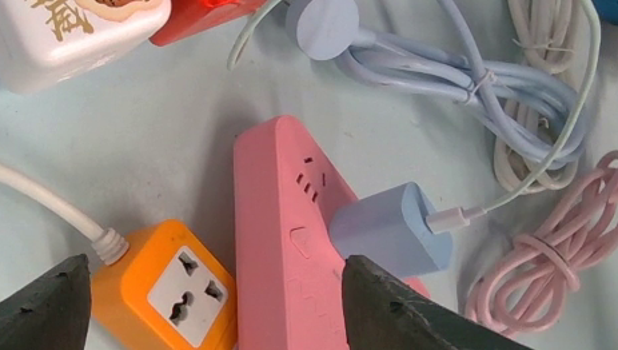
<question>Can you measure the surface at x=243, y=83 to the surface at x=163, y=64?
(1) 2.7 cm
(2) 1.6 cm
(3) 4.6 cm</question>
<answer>(3) 4.6 cm</answer>
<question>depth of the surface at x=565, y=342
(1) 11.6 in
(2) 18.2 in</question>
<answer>(2) 18.2 in</answer>
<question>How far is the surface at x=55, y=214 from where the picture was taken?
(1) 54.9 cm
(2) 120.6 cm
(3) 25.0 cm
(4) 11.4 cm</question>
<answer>(3) 25.0 cm</answer>
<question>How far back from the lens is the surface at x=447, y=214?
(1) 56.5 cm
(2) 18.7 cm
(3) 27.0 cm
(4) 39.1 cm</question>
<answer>(3) 27.0 cm</answer>
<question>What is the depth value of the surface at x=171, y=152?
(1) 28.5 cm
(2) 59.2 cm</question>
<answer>(1) 28.5 cm</answer>
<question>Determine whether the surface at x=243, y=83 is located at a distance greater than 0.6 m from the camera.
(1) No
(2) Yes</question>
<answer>(1) No</answer>
